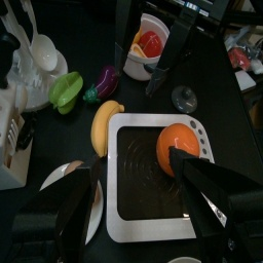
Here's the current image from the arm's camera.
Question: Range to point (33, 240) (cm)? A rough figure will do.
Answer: ~7 cm.

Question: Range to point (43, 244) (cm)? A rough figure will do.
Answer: ~7 cm.

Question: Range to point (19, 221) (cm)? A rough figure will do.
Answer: ~7 cm.

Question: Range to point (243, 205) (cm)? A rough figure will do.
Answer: ~7 cm.

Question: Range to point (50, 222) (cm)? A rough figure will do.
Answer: ~7 cm.

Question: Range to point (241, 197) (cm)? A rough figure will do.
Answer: ~7 cm.

